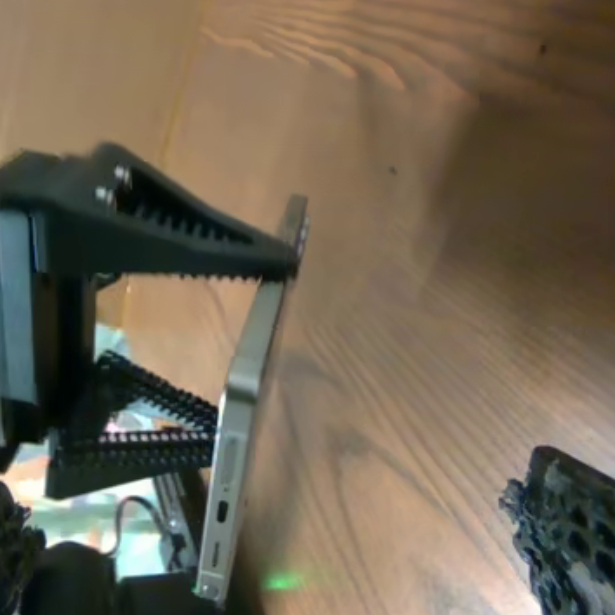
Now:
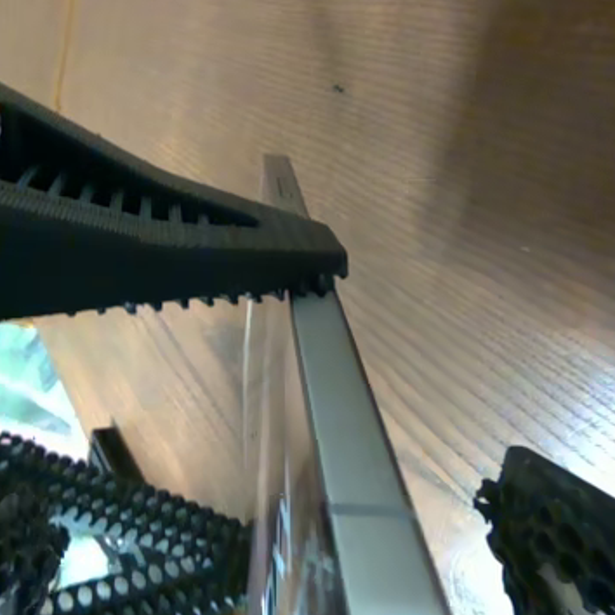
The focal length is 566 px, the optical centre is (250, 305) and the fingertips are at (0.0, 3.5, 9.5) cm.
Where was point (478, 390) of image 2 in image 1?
[466, 425]
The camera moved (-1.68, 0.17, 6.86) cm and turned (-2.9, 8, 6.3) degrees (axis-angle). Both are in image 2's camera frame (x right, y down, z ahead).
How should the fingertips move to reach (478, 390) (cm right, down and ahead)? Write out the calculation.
Same point in image 1: (466, 425)
Lens distortion: small
With the camera's turn undone = (466, 425) rotated by (2.9, -8, -6.3) degrees = (388, 372)
Shift in x = 388 - 478 = -90 px
Pixels from centre = 388 - 250 = 138 px
Depth = (focal length * move right - pixels from centre * move ahead) / shift = (566 * (-1.68) - 138 * 6.86) / (-90) = (-950.88 - 946.68) / (-90) = -1897.56 / (-90) = 21.1 cm
Right of the camera = (x - centre x) * depth / focal length = (478 - 250) * 21.1 / 566 = 8.5 cm
Down from the camera = (y - centre y) * depth / focal length = (390 - 305) * 21.1 / 566 = 3.2 cm
Offset = (right, down, depth) - fingertips = (8.5, 3.2, 21.1) - (0.0, 3.5, 9.5) = (8.5, -0.3, 11.6) cm
Between the fingers? no
